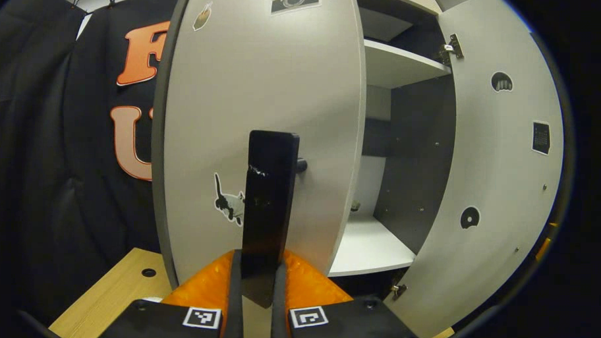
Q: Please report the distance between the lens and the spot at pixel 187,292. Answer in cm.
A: 7.3
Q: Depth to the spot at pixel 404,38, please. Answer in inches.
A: 17.1
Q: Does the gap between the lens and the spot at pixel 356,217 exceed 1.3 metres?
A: no
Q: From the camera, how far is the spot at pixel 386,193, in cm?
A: 58.8
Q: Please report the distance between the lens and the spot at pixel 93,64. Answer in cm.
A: 40.5
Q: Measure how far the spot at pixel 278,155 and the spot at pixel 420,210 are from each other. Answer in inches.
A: 18.0
